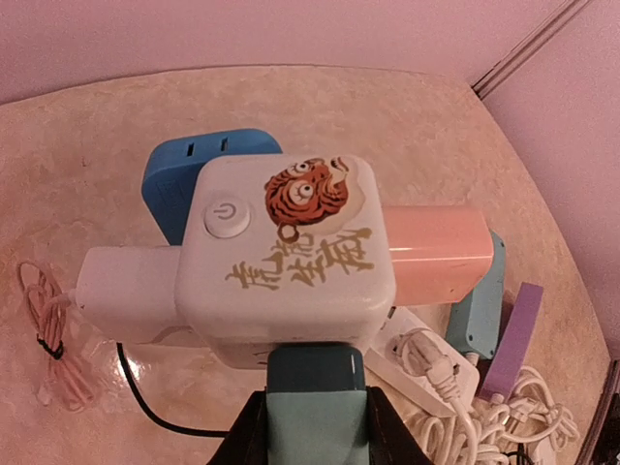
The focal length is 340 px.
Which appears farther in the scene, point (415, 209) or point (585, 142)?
point (585, 142)

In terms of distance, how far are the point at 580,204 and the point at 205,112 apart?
0.731 m

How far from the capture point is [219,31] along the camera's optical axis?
0.955ft

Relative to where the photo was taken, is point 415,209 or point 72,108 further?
point 72,108

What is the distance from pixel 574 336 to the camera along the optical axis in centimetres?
45.2

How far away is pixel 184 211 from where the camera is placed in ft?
0.416

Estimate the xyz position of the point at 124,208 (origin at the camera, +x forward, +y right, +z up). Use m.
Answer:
(0.231, -0.140, 0.018)

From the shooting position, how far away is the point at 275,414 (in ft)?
0.252

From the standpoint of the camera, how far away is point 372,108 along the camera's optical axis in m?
0.421

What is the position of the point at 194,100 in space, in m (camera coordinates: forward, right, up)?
(0.302, -0.113, 0.129)

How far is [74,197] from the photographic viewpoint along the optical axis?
0.215 meters

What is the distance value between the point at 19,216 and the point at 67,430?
0.154 metres

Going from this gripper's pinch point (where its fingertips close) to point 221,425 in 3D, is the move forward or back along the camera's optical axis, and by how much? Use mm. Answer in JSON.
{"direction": "forward", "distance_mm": 105}

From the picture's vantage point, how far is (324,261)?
0.272 feet

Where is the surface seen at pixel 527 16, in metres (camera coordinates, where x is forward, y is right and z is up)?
(0.473, 0.417, 0.416)

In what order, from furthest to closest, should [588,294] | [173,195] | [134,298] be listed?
[588,294] > [173,195] > [134,298]

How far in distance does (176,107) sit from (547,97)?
0.727m

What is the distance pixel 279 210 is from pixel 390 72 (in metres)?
0.492

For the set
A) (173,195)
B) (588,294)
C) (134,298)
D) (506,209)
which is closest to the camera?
(134,298)

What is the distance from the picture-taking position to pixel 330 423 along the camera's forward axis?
0.075 meters

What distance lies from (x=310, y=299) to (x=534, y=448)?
0.426 metres

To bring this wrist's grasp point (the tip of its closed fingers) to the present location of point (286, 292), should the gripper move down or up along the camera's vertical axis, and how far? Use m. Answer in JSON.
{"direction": "up", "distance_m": 0.037}

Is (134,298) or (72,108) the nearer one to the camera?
(134,298)

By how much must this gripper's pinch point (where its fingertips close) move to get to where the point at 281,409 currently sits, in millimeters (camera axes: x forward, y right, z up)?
(-17, -9, 7)

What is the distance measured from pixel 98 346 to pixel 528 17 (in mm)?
802

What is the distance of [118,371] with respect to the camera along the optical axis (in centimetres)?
18.5

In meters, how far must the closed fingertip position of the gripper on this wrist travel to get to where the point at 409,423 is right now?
0.216
